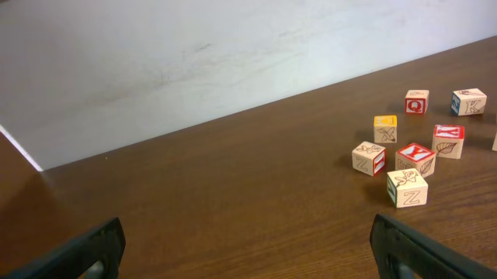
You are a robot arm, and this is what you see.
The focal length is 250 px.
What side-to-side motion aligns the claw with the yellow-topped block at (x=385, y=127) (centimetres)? right 20.1 centimetres
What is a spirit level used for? A spirit level is used to check whether a surface is perfectly horizontal or vertical.
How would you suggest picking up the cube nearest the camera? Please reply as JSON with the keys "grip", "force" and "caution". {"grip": "pinch two opposite side faces", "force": "light but firm", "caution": "avoid bumping the neighboring cubes"}
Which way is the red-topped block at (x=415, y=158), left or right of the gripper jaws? right
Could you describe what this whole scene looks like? Several small cubes with colored and pale faces are scattered on the right side of a dark brown, wood-look surface. A plain pale wall or panel rises behind it, and the dark tips of a gripper show at the bottom edge. The left part of the surface is empty.
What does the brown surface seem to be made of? It looks like dark wood or a wood-grain laminate.
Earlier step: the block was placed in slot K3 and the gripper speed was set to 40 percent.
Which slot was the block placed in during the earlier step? The block was placed in slot K3.
